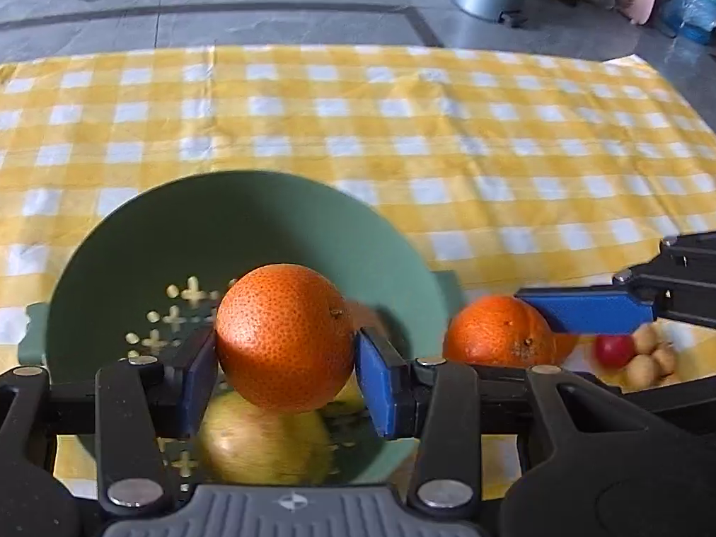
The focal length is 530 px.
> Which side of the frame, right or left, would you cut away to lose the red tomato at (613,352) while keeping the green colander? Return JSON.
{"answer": "right"}
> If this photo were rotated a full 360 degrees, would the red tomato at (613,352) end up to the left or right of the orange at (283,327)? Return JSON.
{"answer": "right"}
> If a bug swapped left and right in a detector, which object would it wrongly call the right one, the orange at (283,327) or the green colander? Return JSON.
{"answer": "the green colander"}
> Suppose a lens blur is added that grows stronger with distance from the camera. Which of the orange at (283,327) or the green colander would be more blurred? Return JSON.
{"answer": "the green colander"}
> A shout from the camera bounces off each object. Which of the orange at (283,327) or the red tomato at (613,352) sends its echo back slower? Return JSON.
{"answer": "the red tomato"}
